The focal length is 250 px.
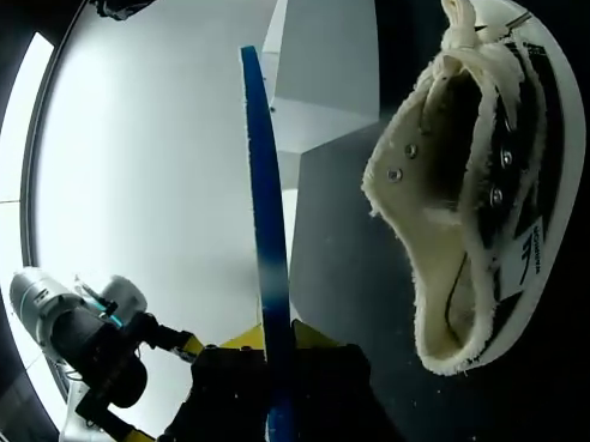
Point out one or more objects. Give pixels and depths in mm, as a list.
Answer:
- shoe [486,188]: 69 mm
- insole [264,249]: 78 mm

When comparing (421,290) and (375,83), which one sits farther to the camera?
(375,83)

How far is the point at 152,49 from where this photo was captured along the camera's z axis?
118.9 centimetres

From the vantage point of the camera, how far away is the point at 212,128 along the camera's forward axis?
1.378 meters

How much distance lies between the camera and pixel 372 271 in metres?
0.305

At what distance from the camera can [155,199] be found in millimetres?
1363

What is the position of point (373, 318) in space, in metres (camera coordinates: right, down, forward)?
(0.098, 0.118, 0.286)

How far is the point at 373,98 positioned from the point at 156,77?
1545 millimetres

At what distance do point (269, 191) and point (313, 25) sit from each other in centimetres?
31.7

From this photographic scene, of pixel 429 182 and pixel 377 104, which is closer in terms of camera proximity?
pixel 429 182

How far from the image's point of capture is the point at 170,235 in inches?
55.74

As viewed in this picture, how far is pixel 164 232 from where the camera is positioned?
4.605 ft

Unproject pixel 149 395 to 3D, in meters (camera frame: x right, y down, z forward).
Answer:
(-1.087, 1.312, 1.331)

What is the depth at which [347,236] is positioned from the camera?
0.382 metres

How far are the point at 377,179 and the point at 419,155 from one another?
0.031 meters

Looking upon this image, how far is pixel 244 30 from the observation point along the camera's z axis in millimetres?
1289

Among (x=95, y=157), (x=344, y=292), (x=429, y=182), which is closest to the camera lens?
(x=429, y=182)

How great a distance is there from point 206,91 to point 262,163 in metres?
1.556
